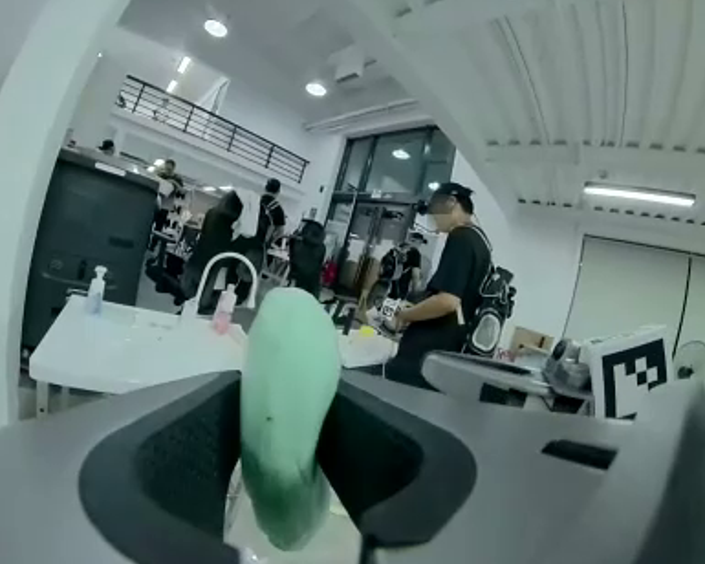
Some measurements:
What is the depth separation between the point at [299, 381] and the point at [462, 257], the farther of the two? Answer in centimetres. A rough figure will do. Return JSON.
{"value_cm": 118}

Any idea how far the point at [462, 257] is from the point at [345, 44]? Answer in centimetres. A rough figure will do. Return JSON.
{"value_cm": 531}

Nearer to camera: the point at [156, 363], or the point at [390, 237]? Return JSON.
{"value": "point at [156, 363]"}

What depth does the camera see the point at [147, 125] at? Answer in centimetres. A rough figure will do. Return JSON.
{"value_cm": 426}

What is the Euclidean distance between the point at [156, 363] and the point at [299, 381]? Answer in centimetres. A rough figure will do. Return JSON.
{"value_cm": 78}

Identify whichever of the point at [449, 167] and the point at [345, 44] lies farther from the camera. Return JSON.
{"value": "point at [449, 167]"}

